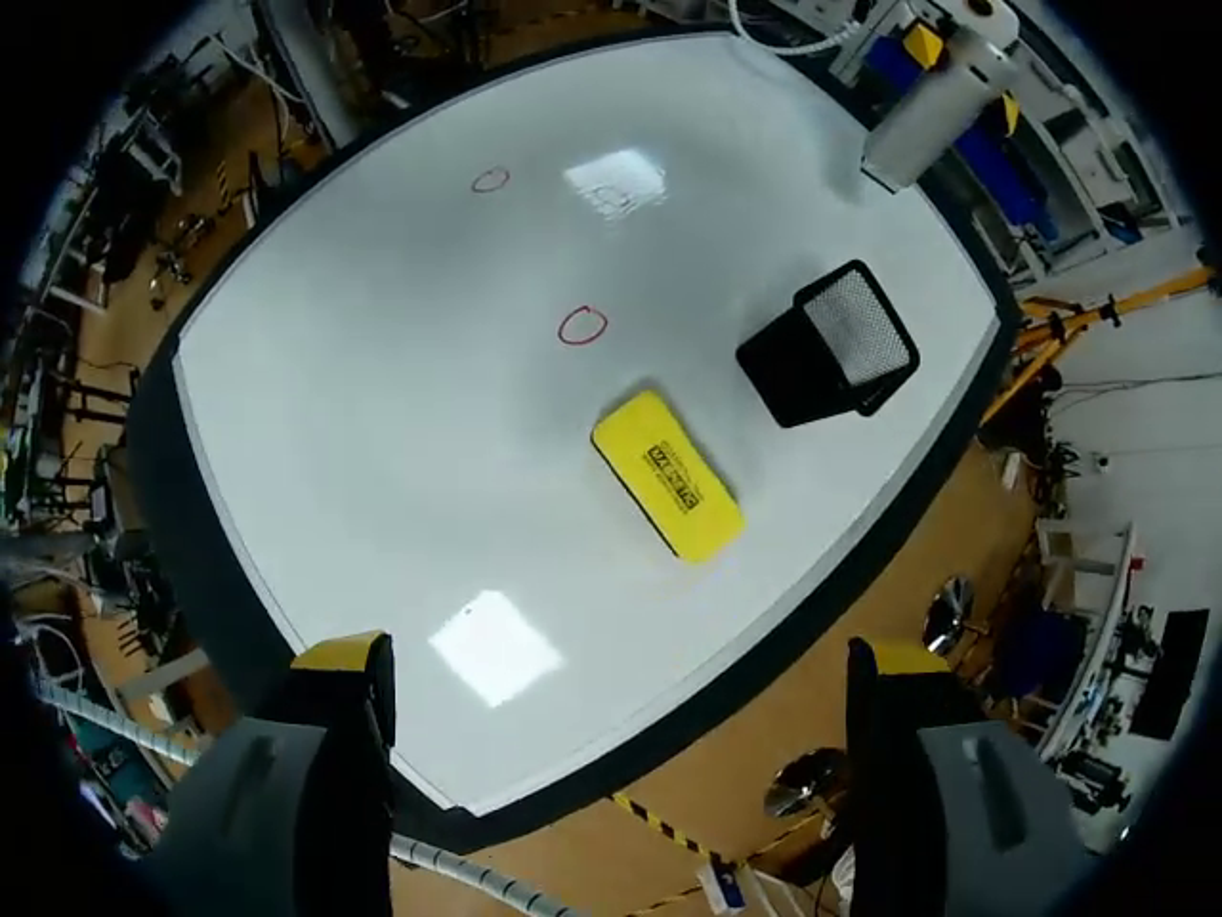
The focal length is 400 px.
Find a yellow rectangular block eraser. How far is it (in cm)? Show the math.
Pixel: (642, 440)
Edges: (617, 407), (718, 546)
Apparent size = sqrt((718 - 617)^2 + (546 - 407)^2) = 172 px
Actual size: about 11.0 cm
Distance from the camera = focal length * actual size / apparent size = 400 * 11.0 / 172 = 25.6 cm
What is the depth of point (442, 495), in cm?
25.8
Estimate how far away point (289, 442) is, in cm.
24.1
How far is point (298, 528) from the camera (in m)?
0.240
